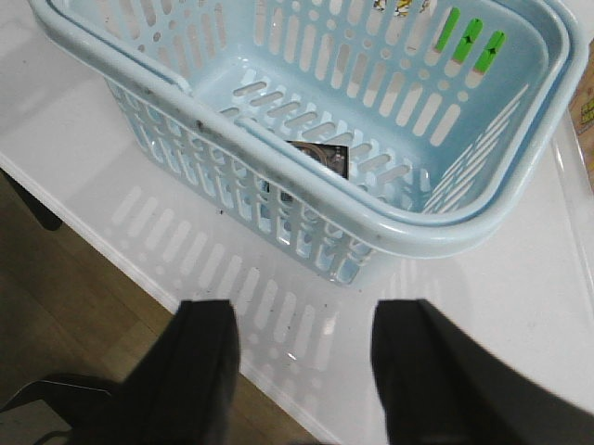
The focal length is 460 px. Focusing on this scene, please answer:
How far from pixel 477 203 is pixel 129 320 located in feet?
3.311

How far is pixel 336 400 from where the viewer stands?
1.164ft

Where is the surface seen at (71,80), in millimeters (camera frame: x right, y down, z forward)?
(-227, -135, 472)

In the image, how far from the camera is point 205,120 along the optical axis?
0.770ft

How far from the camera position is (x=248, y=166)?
0.242 m

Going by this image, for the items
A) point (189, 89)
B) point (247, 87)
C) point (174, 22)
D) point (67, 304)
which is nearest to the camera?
point (189, 89)

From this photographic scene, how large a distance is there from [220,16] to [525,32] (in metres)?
0.267

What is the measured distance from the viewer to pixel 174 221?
16.15 inches

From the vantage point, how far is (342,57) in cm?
46.0

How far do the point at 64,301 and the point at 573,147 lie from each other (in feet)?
3.487

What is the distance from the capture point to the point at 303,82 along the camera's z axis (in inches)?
18.91

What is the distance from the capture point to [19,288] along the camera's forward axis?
3.569ft

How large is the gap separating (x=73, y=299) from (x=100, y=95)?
773mm

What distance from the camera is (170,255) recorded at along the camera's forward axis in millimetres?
395

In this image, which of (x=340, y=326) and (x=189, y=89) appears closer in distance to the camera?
(x=189, y=89)

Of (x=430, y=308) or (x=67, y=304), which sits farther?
(x=67, y=304)

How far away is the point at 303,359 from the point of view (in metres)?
0.366

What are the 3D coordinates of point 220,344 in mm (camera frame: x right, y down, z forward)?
(-15, 27, 94)

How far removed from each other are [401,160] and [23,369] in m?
0.976

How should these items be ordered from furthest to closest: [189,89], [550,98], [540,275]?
[540,275] > [550,98] > [189,89]

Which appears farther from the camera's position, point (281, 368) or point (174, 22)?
point (174, 22)

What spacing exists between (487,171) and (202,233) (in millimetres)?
247

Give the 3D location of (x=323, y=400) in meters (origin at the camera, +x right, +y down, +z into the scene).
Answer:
(0.022, 0.146, 0.353)
